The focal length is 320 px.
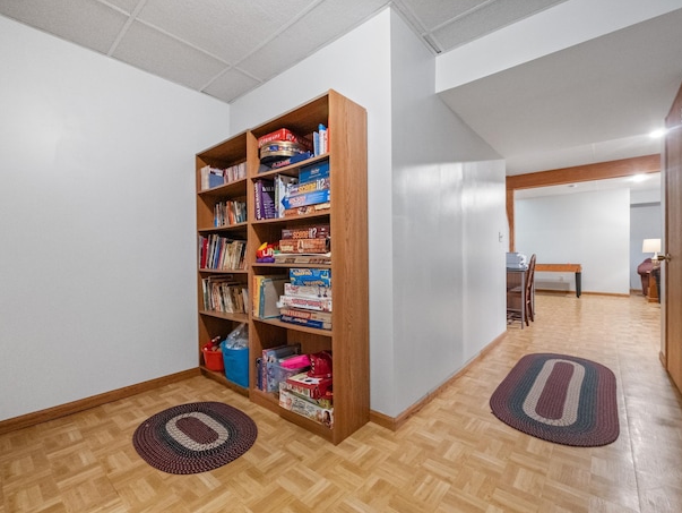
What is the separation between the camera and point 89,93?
225 centimetres

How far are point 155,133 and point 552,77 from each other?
293cm

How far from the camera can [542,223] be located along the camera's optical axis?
8.04 m

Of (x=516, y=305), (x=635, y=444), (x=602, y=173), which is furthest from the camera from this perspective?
(x=602, y=173)

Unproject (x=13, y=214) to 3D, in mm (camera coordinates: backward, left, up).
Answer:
(-1939, 1969, 249)

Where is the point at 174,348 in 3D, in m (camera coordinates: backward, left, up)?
(-2.63, 1.37, -0.76)

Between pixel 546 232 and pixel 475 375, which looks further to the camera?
pixel 546 232

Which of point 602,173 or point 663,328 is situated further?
point 602,173

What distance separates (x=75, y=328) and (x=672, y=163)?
4.43 metres

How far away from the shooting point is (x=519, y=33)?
1990 millimetres

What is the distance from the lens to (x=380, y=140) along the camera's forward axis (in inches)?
75.2

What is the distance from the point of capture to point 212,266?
2.73 metres

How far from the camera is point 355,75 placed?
2036 mm

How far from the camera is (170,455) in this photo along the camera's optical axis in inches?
64.1

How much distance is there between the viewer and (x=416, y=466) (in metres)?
1.52

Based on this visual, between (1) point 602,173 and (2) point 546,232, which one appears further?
(2) point 546,232

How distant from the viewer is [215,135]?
2.96 metres

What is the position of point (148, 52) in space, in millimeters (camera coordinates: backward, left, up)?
(-2300, 1366, 1447)

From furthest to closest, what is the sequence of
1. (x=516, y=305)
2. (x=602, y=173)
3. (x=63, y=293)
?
(x=602, y=173) → (x=516, y=305) → (x=63, y=293)

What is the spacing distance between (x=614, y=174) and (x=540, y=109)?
3864 millimetres

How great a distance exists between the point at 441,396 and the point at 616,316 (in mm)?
4334

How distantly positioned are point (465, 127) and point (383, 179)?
1481mm

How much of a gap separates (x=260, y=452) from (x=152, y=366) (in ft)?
4.47
